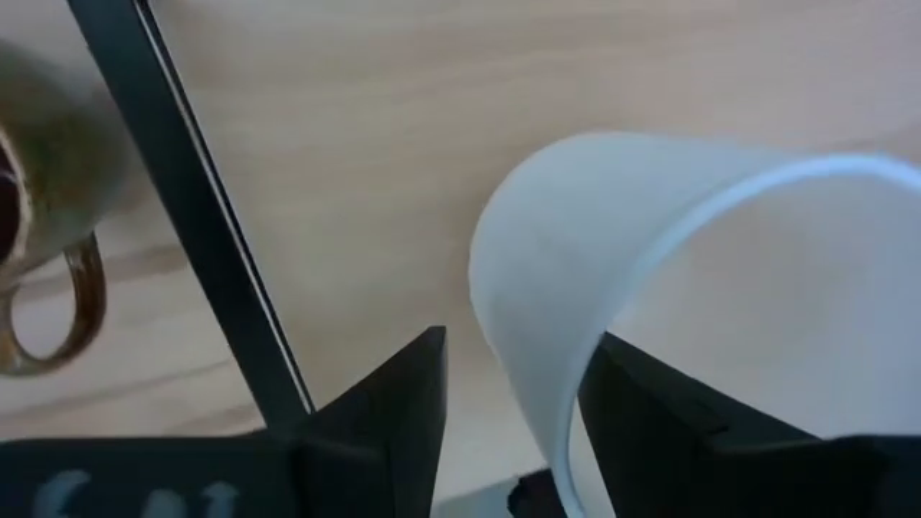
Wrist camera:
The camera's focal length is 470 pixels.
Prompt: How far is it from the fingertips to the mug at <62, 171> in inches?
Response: 7.4

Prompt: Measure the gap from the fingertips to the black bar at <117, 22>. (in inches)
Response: 4.5

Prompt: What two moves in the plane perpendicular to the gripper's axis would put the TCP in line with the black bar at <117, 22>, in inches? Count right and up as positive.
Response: -3.4, 2.8

